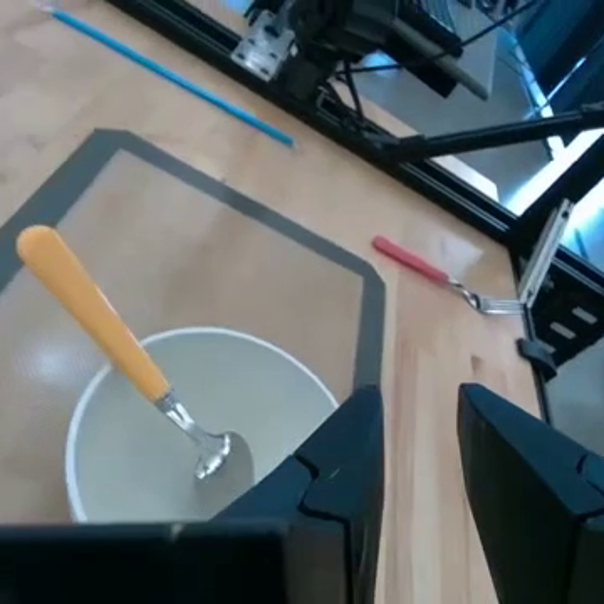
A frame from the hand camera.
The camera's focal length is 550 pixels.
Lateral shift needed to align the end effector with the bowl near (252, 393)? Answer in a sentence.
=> The lateral move that lines the hand up with the bowl is 0.079 meters to the left.
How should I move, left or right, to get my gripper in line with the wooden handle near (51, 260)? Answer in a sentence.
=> From the hand's current position, the wooden handle near (51, 260) is to the left.
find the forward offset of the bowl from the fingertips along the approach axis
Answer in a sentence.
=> The approach-axis offset between the TCP and the bowl is 0.192 meters.
